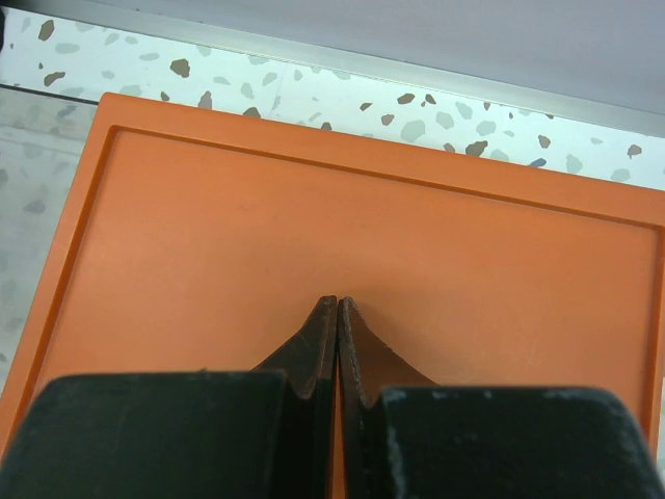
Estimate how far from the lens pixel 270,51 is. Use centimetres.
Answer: About 34 cm.
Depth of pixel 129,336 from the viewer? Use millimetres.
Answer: 154 mm or so.
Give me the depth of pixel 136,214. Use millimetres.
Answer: About 162 mm from the camera.
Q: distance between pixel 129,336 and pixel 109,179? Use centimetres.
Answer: Looks like 6 cm.
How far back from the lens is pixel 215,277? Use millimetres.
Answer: Pixel 215,277 sits about 156 mm away.
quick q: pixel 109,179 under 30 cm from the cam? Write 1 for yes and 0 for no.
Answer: 1
